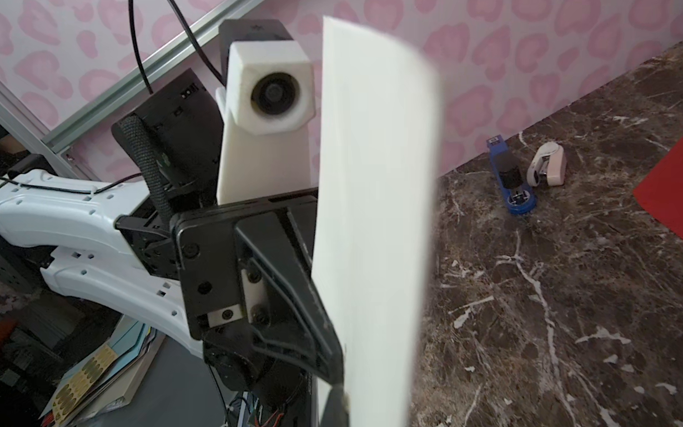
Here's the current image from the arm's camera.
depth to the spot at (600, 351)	34.0 cm.
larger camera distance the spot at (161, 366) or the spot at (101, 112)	The spot at (161, 366).
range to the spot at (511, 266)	45.4 cm.
